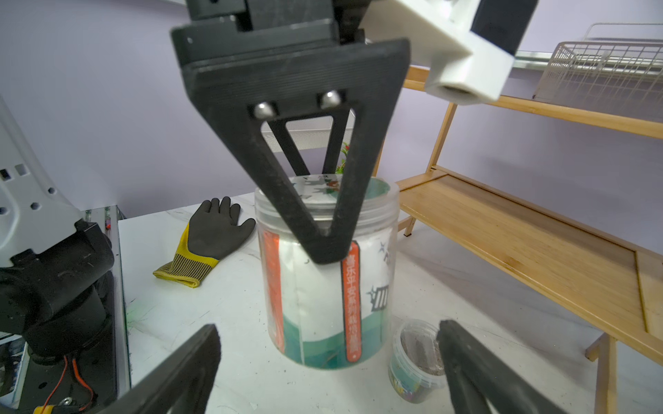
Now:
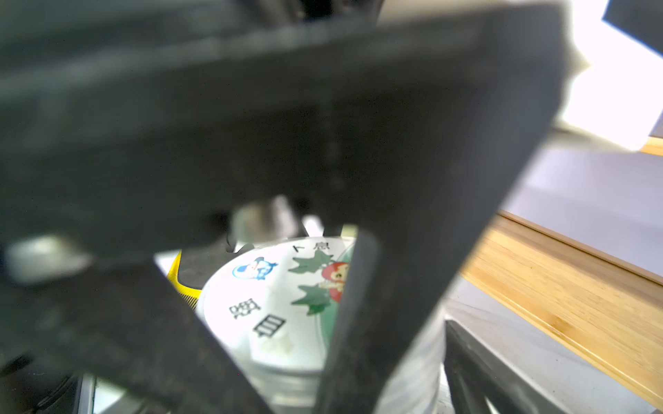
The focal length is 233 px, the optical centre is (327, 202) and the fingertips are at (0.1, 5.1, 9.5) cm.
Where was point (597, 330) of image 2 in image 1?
[541, 267]
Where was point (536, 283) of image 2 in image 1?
[499, 236]
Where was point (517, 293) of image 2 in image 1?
[483, 243]
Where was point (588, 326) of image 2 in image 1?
[534, 264]
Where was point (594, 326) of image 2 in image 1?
[539, 264]
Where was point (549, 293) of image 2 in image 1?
[509, 243]
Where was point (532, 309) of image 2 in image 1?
[491, 252]
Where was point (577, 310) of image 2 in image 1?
[529, 254]
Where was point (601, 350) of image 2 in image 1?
[541, 278]
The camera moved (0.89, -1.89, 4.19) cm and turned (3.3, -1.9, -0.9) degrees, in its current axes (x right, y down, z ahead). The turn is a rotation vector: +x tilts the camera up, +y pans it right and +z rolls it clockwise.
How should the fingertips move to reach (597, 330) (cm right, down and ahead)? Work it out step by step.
Same point in image 1: (541, 267)
Lens distortion: small
Corrected for the turn = (541, 267) rotated by (-3.3, 1.9, 0.9) degrees = (559, 288)
Disparity in y = 288 − 330 = -42 px
Pixels from centre = 288 − 202 = 86 px
Depth = (focal length × move down − pixels from centre × move ahead) / disparity = (233 × (-1.89) − 86 × 4.19) / (-42) = (-440.37 − 360.34) / (-42) = -800.71 / (-42) = 19.1 cm
Right of the camera ≈ 22.2 cm
Down from the camera ≈ 9.9 cm
Offset = (right, down, depth) − fingertips = (22.2, 9.9, 19.1) − (0.1, 5.1, 9.5) = (22.1, 4.8, 9.6) cm
Between the fingers? no
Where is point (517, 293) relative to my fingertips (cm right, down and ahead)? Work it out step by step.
Same point in image 1: (483, 243)
Lens distortion: small
Corrected for the turn = (483, 243) rotated by (-3.3, 1.9, 0.9) degrees = (496, 261)
Disparity in y = 261 − 293 = -32 px
Pixels from centre = 261 − 202 = 59 px
Depth = (focal length × move down − pixels from centre × move ahead) / disparity = (233 × (-1.89) − 59 × 4.19) / (-32) = (-440.37 − 247.21) / (-32) = -687.58 / (-32) = 21.5 cm
Right of the camera ≈ 17.6 cm
Down from the camera ≈ 7.9 cm
Offset = (right, down, depth) − fingertips = (17.6, 7.9, 21.5) − (0.1, 5.1, 9.5) = (17.5, 2.8, 12.0) cm
Between the fingers? no
